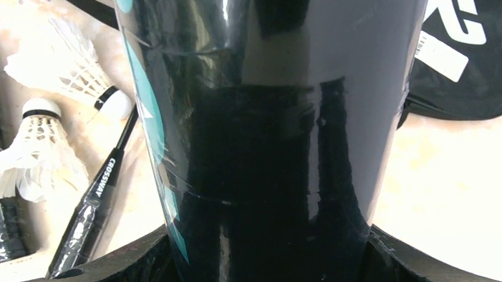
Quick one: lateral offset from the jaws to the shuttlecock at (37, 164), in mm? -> Left 170 millimetres
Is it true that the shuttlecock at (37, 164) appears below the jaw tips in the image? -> No
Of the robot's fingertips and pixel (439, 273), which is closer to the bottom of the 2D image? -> Pixel (439, 273)
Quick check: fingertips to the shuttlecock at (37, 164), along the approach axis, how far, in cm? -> 6.5 centimetres
